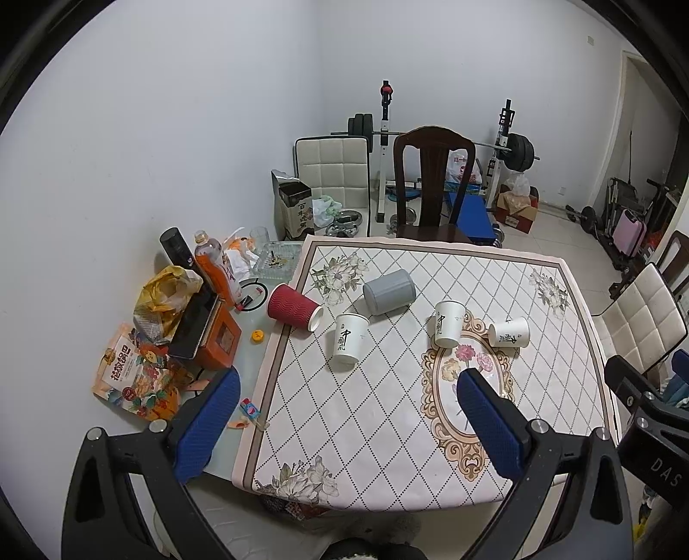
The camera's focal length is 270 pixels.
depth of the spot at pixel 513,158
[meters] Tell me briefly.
The depth is 1.63 metres.
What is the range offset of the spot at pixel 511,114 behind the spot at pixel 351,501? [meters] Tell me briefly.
About 1.08 metres.
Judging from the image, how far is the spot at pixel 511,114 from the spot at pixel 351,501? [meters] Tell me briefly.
Around 2.47 metres.
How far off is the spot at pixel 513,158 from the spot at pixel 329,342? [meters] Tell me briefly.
That's roughly 2.12 metres.
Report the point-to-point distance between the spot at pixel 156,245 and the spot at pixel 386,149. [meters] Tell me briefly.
I'd say 2.05 metres.
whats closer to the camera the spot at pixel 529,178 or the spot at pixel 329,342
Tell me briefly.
The spot at pixel 329,342 is in front.
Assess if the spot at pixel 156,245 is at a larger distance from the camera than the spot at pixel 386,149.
No
